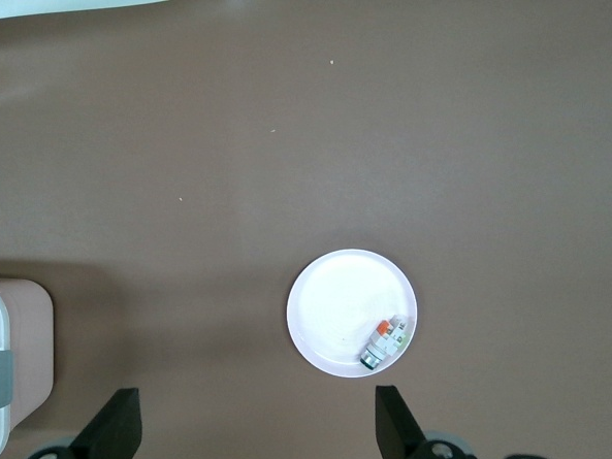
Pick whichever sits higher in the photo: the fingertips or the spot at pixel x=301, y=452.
The fingertips.
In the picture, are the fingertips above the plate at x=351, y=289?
No.
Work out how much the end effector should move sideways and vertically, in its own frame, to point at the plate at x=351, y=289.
11.3 centimeters right, 4.7 centimeters down.
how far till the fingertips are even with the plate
41.5 centimeters.
